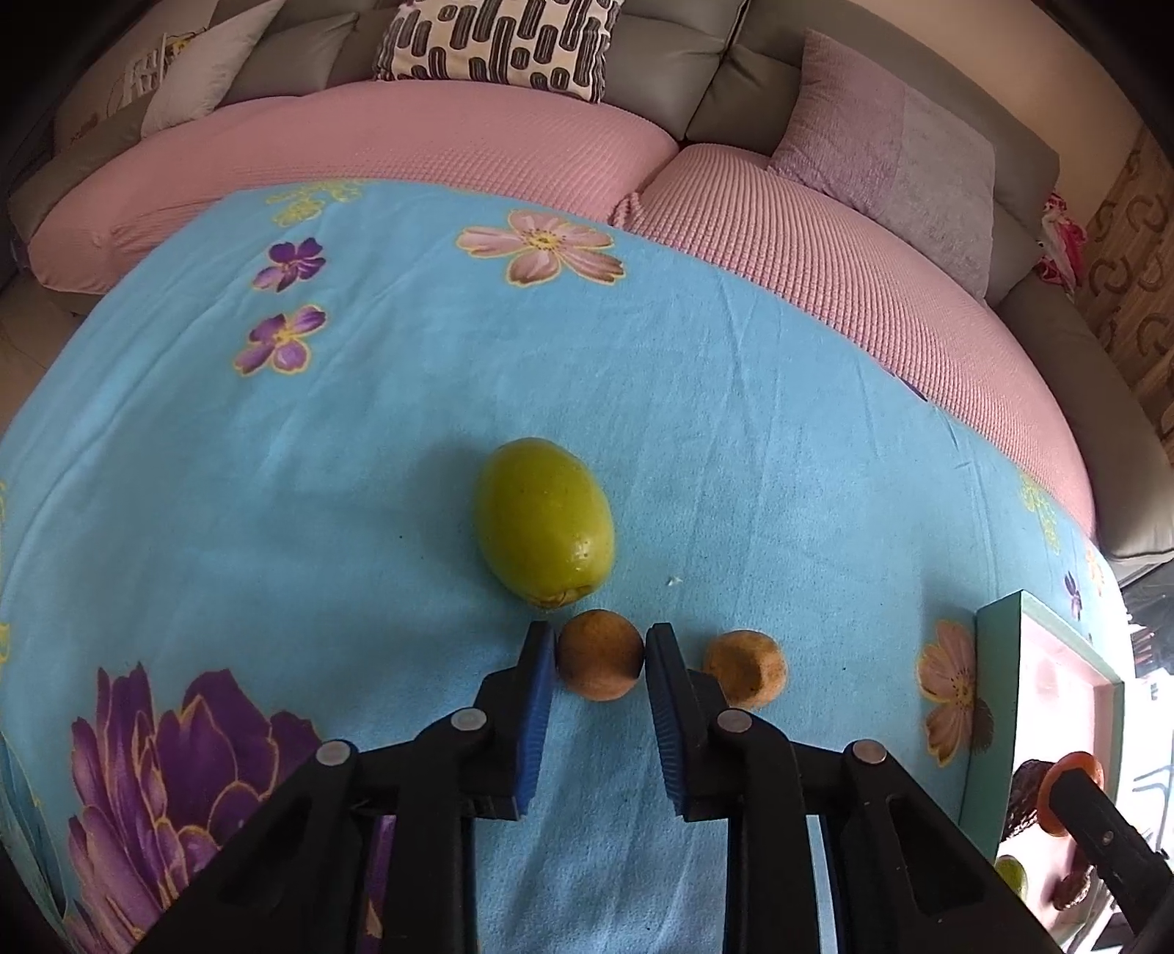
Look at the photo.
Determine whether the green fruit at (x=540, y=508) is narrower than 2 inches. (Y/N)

Y.

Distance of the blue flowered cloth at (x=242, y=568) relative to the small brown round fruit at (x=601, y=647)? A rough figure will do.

4 inches.

